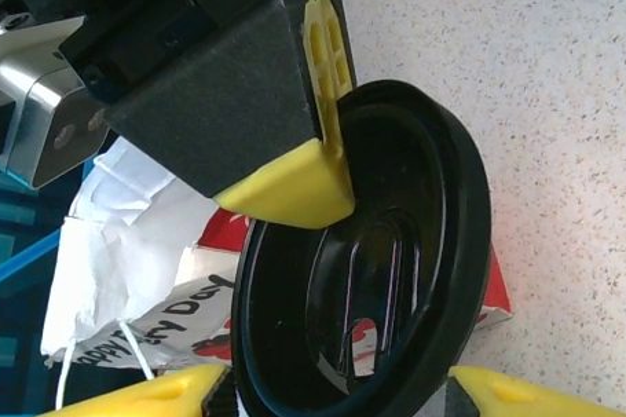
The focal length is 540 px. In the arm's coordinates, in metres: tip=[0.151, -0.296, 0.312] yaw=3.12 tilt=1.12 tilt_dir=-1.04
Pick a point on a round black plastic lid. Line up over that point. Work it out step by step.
Round black plastic lid: pixel (365, 281)
Going straight down, the gripper lands at: (396, 396)
Error right in the picture ≈ -0.028 m
Error up in the picture ≈ 0.031 m
Picture right, in the arm's axes = (cos(yaw), sin(yaw)) = (cos(3.12), sin(3.12)) = (-1.000, 0.022)
Picture up, in the arm's axes = (-sin(yaw), cos(yaw)) = (-0.022, -1.000)
Move = error right × picture right + error up × picture up = -0.028 × (-1.000, 0.022) + 0.031 × (-0.022, -1.000) = (0.027, -0.032) m
Target = tip + move = (0.151, -0.296) + (0.027, -0.032) = (0.178, -0.328) m
Length of the move = √(0.027² + (-0.032)²) = 0.042 m
Lined up already (within 0.02 m)? 0.042 ≥ 0.02, so no
